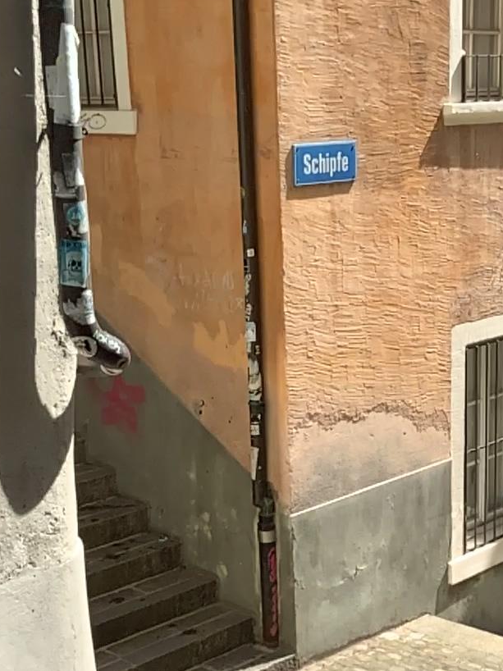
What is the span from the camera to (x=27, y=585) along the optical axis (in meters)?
3.21

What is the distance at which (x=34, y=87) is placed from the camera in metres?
3.04

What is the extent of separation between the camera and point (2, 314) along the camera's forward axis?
3036mm

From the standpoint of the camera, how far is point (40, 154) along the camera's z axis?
3.08 m
